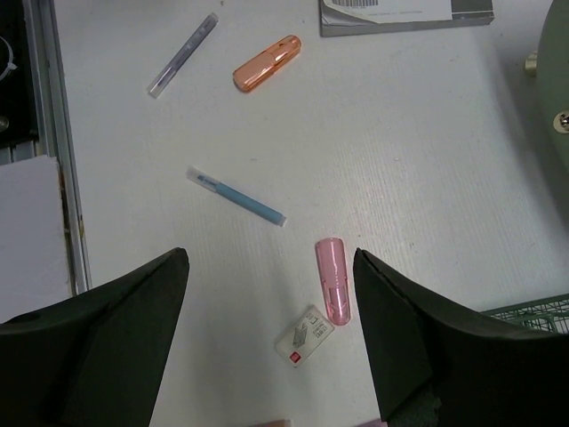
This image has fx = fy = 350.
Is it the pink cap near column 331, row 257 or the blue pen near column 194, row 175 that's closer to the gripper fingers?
The pink cap
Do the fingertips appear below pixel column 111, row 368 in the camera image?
No
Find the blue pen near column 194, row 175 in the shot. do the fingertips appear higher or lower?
Lower
